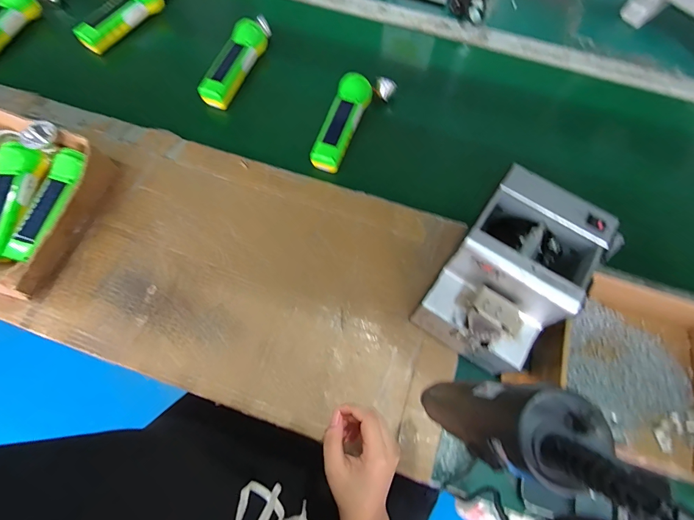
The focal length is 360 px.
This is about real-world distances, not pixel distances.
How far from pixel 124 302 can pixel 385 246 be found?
0.358 m

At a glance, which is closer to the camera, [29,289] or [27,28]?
[29,289]

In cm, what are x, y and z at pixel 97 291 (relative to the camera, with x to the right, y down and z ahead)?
(-33.5, 4.3, 47.7)

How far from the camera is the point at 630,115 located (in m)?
0.722

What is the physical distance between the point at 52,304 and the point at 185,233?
0.188m

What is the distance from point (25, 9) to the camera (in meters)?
0.646

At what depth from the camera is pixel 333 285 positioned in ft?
1.596

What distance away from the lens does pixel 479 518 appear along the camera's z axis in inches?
34.79

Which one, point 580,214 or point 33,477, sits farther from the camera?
point 33,477

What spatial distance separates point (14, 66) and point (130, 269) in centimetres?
50.1

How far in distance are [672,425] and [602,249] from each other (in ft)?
0.798

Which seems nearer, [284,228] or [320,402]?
[320,402]

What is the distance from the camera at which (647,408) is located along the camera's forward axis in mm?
430

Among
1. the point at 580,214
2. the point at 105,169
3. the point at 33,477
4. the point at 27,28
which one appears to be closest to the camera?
the point at 580,214

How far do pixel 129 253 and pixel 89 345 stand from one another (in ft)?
0.421

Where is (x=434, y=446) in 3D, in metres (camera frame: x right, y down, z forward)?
(0.102, 0.216, 0.413)

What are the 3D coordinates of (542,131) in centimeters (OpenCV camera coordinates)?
(45.1, -29.8, 82.2)

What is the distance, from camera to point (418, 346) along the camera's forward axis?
458mm

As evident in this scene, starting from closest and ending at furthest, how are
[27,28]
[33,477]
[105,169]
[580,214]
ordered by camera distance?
[580,214], [33,477], [105,169], [27,28]

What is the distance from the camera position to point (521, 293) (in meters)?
0.379

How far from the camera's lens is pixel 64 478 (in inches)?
17.12

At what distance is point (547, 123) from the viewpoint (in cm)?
81.0

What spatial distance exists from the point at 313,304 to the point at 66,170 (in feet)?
1.254
